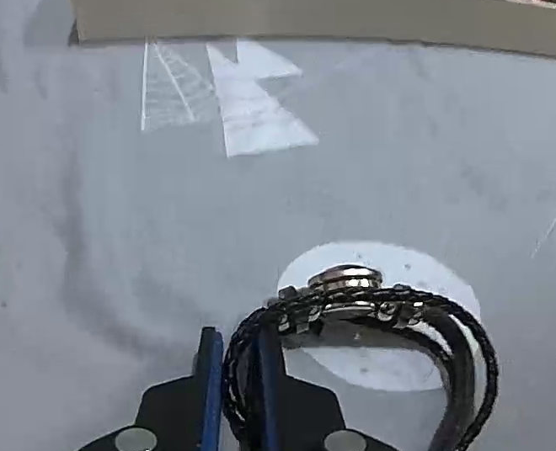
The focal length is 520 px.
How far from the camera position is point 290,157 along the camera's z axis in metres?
0.192

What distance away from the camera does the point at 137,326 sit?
14.2cm

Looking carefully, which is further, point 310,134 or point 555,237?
point 310,134

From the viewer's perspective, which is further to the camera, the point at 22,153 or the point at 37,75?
the point at 37,75

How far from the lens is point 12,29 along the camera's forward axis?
0.793ft

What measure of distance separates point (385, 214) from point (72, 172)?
4.44 inches

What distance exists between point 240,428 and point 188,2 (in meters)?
0.191

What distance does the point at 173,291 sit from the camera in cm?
15.1

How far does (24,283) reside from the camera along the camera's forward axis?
146 millimetres

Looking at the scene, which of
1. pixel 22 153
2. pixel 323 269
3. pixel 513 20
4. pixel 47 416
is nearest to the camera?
pixel 47 416

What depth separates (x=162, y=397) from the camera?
9.1cm

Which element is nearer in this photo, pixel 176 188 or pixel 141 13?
pixel 176 188

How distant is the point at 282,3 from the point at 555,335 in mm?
186

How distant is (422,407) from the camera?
0.132 m

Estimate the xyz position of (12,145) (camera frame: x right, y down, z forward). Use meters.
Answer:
(-0.104, -0.032, 0.185)

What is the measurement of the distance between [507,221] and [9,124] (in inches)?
7.88

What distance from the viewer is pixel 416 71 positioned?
239mm

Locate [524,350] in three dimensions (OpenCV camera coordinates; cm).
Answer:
(7.6, 3.8, 14.5)

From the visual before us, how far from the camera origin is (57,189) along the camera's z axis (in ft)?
0.566

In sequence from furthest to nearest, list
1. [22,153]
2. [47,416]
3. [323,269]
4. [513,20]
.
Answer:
[513,20] > [22,153] > [323,269] > [47,416]

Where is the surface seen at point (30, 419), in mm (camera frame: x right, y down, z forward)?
(-64, 52, 119)

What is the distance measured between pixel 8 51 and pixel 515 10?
26.7 centimetres

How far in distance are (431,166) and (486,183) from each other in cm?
2.3
